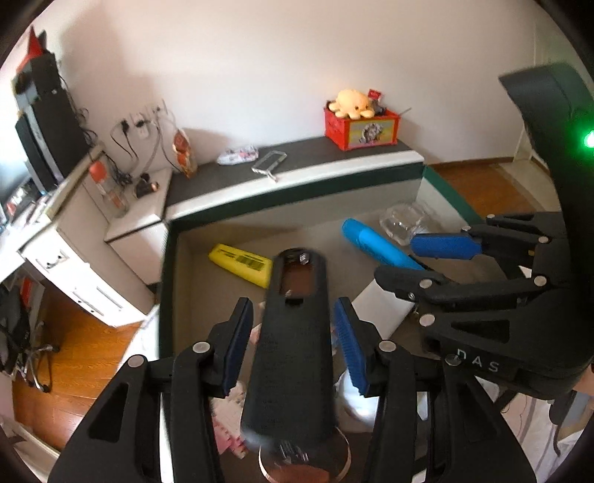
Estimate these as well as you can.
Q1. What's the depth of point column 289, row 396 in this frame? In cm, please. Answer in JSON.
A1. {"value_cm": 8.1}

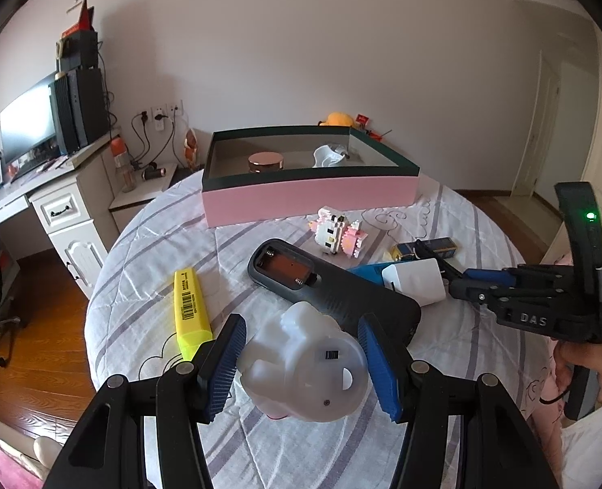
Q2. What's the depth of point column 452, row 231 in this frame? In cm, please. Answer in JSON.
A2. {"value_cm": 28.6}

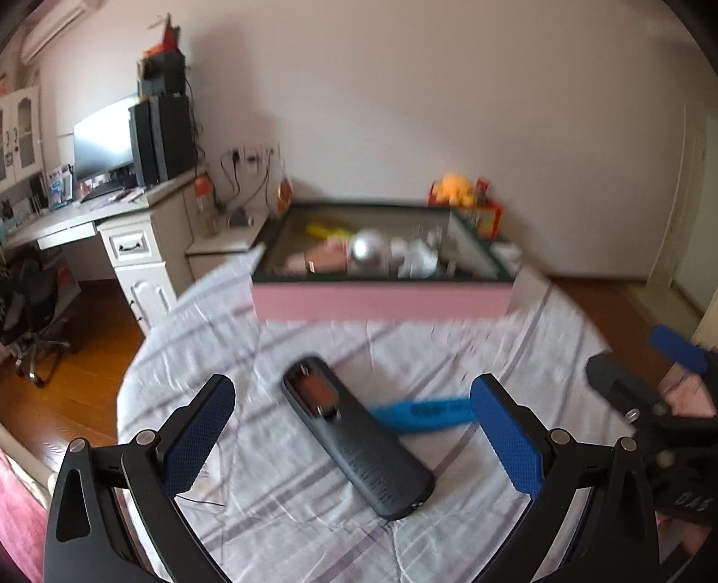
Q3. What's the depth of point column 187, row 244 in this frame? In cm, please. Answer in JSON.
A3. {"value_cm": 102.5}

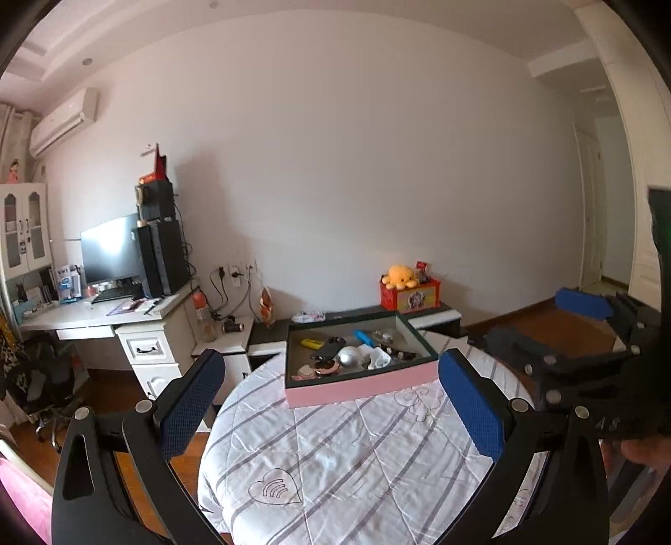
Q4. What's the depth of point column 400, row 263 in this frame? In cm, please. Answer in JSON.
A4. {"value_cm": 158.9}

